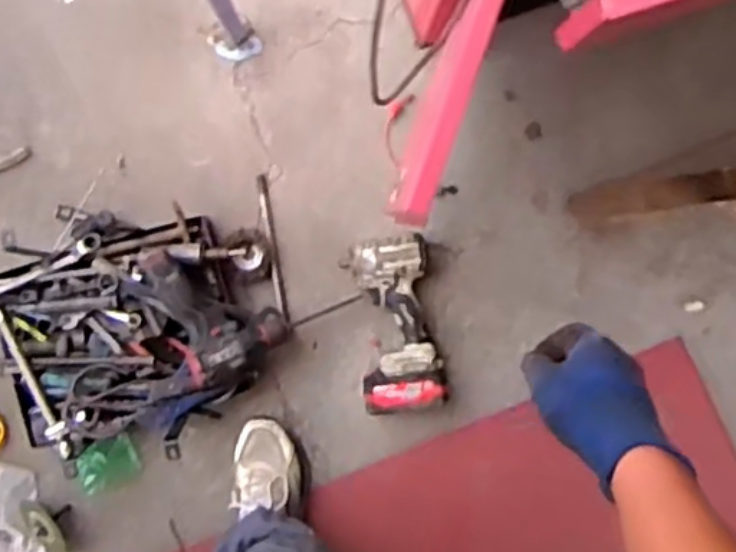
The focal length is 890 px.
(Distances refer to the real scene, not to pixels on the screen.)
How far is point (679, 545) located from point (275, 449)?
0.770m

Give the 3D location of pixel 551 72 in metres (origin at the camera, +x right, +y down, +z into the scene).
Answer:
(0.250, -0.281, 1.259)

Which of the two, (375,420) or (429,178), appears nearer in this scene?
(429,178)

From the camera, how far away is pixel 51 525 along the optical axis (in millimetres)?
1179

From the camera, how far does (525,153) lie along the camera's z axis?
4.189 ft

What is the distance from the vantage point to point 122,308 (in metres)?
1.190

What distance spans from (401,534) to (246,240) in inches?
17.85

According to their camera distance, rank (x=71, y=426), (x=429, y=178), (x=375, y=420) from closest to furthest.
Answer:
1. (x=429, y=178)
2. (x=71, y=426)
3. (x=375, y=420)

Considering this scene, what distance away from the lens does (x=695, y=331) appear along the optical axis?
4.228 ft

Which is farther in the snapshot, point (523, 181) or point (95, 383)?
point (523, 181)

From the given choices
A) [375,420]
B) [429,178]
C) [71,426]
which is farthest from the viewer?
[375,420]

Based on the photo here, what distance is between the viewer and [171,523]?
121.6 centimetres

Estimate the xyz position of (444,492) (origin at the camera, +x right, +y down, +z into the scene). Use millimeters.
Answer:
(102, 295, 1255)

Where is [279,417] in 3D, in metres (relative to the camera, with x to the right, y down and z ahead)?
(-0.124, 0.196, 1.244)

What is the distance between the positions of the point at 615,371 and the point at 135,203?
30.65 inches

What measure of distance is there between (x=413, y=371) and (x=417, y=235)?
185mm

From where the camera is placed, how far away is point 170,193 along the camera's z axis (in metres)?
1.223

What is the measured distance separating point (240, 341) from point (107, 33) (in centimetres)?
49.0

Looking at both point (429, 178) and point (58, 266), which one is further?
point (58, 266)

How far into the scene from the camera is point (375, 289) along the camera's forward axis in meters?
1.239

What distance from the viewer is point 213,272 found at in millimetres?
1214

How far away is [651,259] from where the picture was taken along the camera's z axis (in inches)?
50.17

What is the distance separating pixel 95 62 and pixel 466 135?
541mm
